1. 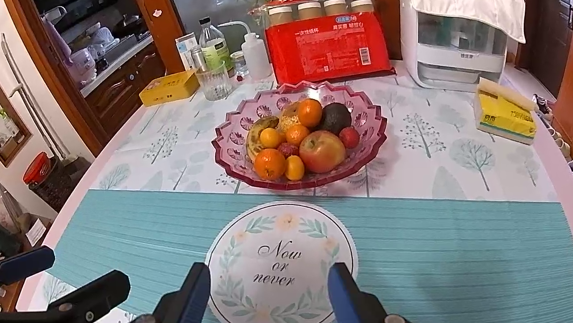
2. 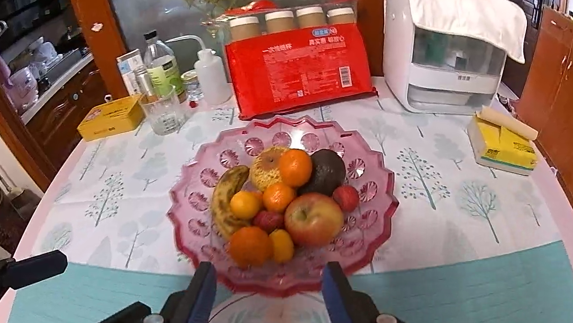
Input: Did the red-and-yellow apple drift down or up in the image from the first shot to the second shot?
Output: down
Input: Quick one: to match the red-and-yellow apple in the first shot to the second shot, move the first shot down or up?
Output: down
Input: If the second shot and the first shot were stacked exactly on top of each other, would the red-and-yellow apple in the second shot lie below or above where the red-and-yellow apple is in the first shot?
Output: below
